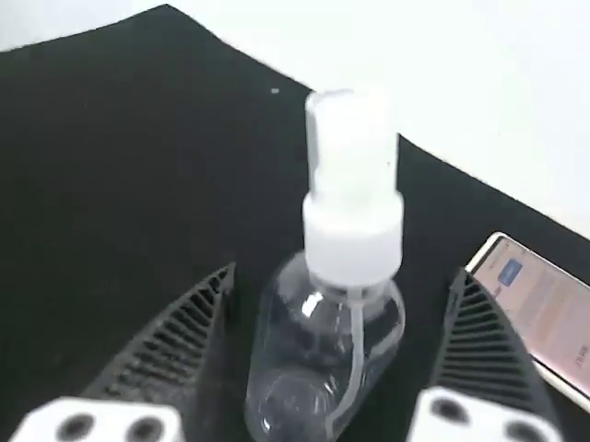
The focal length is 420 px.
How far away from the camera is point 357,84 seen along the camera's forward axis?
369 millimetres

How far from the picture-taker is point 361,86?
36.7cm

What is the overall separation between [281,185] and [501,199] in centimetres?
16.2

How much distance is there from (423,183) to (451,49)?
0.104 metres

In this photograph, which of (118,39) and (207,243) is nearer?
(207,243)

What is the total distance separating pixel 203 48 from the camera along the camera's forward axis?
15.87 inches

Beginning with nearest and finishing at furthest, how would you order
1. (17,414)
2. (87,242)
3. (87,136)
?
1. (17,414)
2. (87,242)
3. (87,136)

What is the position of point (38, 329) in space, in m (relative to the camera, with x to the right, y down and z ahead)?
(-0.115, 0.052, 0.192)

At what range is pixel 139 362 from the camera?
0.092 m

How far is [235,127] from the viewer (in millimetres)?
324

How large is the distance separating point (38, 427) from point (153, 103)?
29.7 centimetres

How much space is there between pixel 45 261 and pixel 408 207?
8.71 inches

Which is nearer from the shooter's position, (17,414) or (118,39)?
(17,414)

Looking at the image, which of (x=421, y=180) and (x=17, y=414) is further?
(x=421, y=180)

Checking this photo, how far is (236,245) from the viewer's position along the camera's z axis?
24.1 cm

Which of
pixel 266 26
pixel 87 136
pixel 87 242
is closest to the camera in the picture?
pixel 87 242

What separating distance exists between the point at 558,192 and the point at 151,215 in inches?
11.23

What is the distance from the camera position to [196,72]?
37.3cm

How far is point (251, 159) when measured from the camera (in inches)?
11.80

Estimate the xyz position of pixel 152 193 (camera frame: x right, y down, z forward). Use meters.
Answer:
(-0.086, -0.013, 0.264)

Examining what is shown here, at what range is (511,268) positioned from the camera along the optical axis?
0.796 feet

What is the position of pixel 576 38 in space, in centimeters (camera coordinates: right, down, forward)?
(18.5, -11.4, 26.9)

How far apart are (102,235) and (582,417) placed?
0.254m
